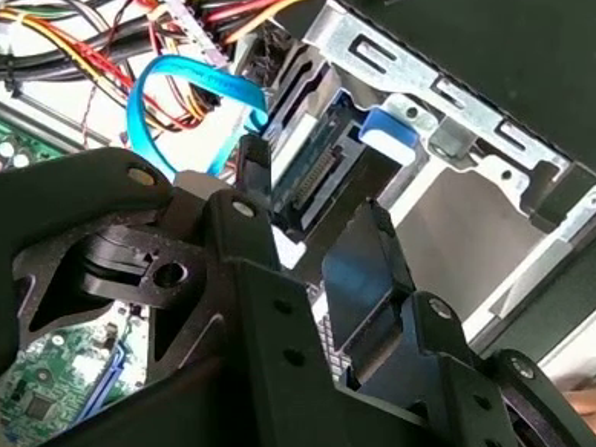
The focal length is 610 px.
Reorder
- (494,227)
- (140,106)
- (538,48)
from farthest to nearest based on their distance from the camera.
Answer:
(494,227) → (140,106) → (538,48)

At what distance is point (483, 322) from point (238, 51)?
0.602ft

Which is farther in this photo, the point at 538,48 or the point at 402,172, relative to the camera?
the point at 402,172

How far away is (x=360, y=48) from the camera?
0.154 metres

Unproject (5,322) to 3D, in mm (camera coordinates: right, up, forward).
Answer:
(-34, -11, 68)

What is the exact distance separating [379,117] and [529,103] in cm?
3.9

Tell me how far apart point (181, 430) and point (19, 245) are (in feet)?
0.110

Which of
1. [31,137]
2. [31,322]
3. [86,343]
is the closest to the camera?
[31,322]

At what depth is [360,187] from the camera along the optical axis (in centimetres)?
18.8

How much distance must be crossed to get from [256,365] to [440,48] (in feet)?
0.337

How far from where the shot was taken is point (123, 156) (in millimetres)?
112

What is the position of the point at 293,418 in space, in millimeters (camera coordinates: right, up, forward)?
(-1, -24, 72)

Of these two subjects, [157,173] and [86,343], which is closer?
[157,173]

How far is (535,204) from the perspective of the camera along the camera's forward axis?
0.589 ft

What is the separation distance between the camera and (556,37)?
0.150m

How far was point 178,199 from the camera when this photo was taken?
11.7 cm

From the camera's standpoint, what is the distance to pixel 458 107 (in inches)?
6.41

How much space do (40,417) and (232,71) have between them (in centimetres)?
27.8

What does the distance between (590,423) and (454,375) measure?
36.9 cm

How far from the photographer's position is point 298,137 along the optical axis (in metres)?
0.187

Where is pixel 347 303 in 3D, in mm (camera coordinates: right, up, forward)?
(11, -19, 141)

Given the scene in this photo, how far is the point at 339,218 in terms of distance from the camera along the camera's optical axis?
7.58 inches

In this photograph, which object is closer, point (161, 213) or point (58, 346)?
point (161, 213)
